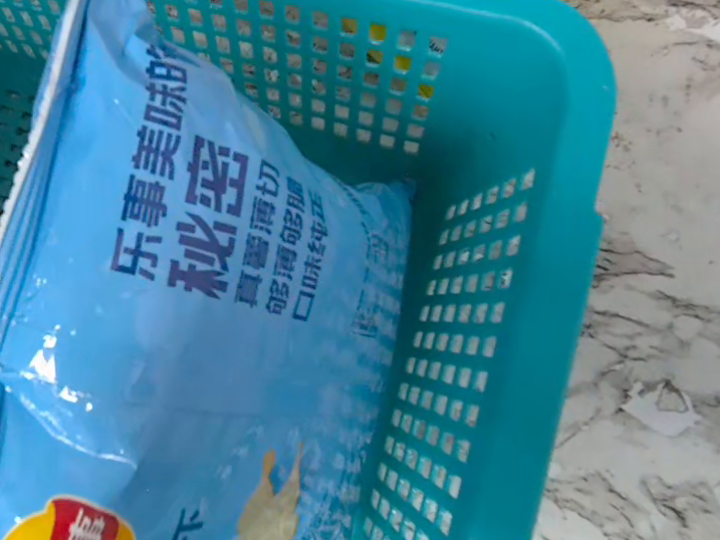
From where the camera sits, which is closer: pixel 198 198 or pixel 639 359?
pixel 198 198

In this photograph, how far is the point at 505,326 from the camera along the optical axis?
0.224m

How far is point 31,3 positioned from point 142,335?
0.229m

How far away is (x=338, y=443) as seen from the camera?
0.774 feet

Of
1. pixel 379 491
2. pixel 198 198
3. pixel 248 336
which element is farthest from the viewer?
pixel 379 491

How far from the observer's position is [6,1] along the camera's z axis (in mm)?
282

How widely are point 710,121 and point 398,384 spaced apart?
0.565ft

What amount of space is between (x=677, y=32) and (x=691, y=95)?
0.093ft

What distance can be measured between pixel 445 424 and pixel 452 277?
0.058m

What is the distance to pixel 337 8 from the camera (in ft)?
0.794

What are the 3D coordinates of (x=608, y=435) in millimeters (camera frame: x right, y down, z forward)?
(94, 61, 320)

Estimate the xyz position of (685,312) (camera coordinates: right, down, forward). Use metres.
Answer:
(0.126, 0.014, 0.328)

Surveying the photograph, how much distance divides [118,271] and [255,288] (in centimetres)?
4.2

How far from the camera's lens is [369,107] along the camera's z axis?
0.292 meters

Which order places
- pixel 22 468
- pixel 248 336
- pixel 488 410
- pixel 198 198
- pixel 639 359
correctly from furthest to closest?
pixel 639 359
pixel 488 410
pixel 248 336
pixel 198 198
pixel 22 468

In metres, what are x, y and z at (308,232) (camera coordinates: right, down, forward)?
(-0.014, -0.009, 0.177)

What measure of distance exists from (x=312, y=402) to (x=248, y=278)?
61mm

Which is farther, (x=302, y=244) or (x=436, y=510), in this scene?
(x=436, y=510)

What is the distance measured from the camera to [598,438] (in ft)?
1.049

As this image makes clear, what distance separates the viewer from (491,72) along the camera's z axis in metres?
0.250

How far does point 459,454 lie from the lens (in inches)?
9.00

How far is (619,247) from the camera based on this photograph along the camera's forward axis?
331 mm
